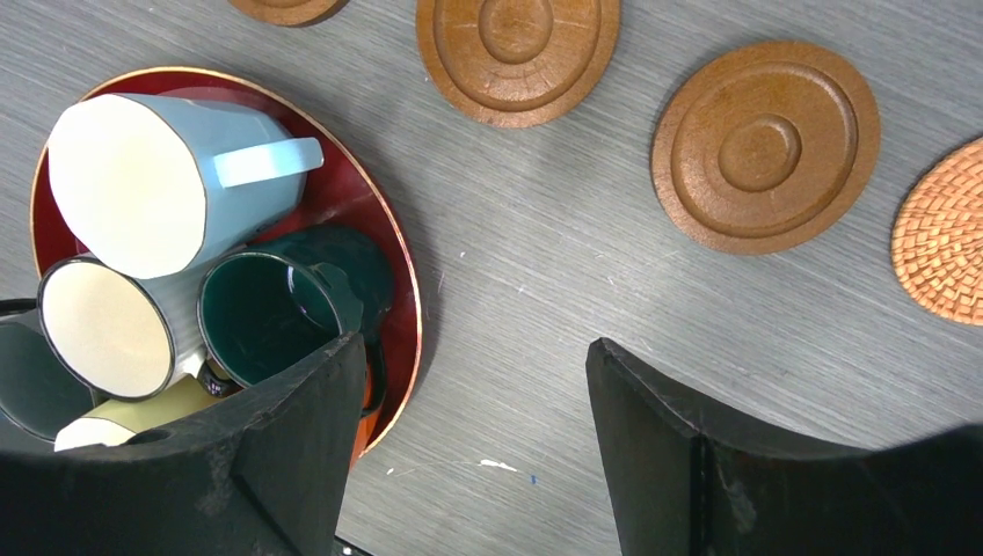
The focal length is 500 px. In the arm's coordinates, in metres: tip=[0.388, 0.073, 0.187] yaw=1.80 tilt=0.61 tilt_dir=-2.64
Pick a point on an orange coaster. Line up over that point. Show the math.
Orange coaster: pixel (937, 242)
Going straight down, the gripper lands at: (529, 234)
Error right in the picture ≈ 0.216 m
Error up in the picture ≈ 0.007 m
Picture right, in the arm's axes = (cos(yaw), sin(yaw)) = (cos(1.80), sin(1.80)) = (-0.227, 0.974)
Picture up, in the arm's axes = (-sin(yaw), cos(yaw)) = (-0.974, -0.227)
Move = error right · picture right + error up · picture up = 0.216 · (-0.227, 0.974) + 0.007 · (-0.974, -0.227) = (-0.056, 0.209) m
Target = tip + move = (0.388, 0.073) + (-0.056, 0.209) = (0.332, 0.282) m
Length of the move = √((-0.056)² + 0.209²) = 0.216 m
Lined up before the move (within 0.02 m)? 0.216 ≥ 0.02, so no
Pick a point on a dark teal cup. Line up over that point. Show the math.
Dark teal cup: pixel (326, 265)
Going straight down, the gripper lands at: (529, 234)
Error right in the picture ≈ -0.101 m
Error up in the picture ≈ -0.007 m
Picture right, in the arm's axes = (cos(yaw), sin(yaw)) = (cos(1.80), sin(1.80)) = (-0.227, 0.974)
Picture up, in the arm's axes = (-sin(yaw), cos(yaw)) = (-0.974, -0.227)
Move = error right · picture right + error up · picture up = -0.101 · (-0.227, 0.974) + (-0.007) · (-0.974, -0.227) = (0.030, -0.097) m
Target = tip + move = (0.388, 0.073) + (0.030, -0.097) = (0.418, -0.024) m
Length of the move = √(0.030² + (-0.097)²) = 0.102 m
Lined up before the move (within 0.02 m)? 0.102 ≥ 0.02, so no
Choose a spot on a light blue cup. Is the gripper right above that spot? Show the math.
Light blue cup: pixel (179, 170)
Going straight down, the gripper lands at: (529, 234)
Error right in the picture ≈ -0.144 m
Error up in the picture ≈ 0.045 m
Picture right, in the arm's axes = (cos(yaw), sin(yaw)) = (cos(1.80), sin(1.80)) = (-0.227, 0.974)
Picture up, in the arm's axes = (-sin(yaw), cos(yaw)) = (-0.974, -0.227)
Move = error right · picture right + error up · picture up = -0.144 · (-0.227, 0.974) + 0.045 · (-0.974, -0.227) = (-0.011, -0.150) m
Target = tip + move = (0.388, 0.073) + (-0.011, -0.150) = (0.377, -0.077) m
Length of the move = √((-0.011)² + (-0.150)²) = 0.150 m
Lined up (within 0.02 m)? 0.150 ≥ 0.02, so no
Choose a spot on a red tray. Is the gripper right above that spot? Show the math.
Red tray: pixel (342, 199)
Going straight down, the gripper lands at: (529, 234)
Error right in the picture ≈ -0.121 m
Error up in the picture ≈ 0.019 m
Picture right, in the arm's axes = (cos(yaw), sin(yaw)) = (cos(1.80), sin(1.80)) = (-0.227, 0.974)
Picture up, in the arm's axes = (-sin(yaw), cos(yaw)) = (-0.974, -0.227)
Move = error right · picture right + error up · picture up = -0.121 · (-0.227, 0.974) + 0.019 · (-0.974, -0.227) = (0.009, -0.122) m
Target = tip + move = (0.388, 0.073) + (0.009, -0.122) = (0.397, -0.049) m
Length of the move = √(0.009² + (-0.122)²) = 0.122 m
Lined up (within 0.02 m)? 0.122 ≥ 0.02, so no
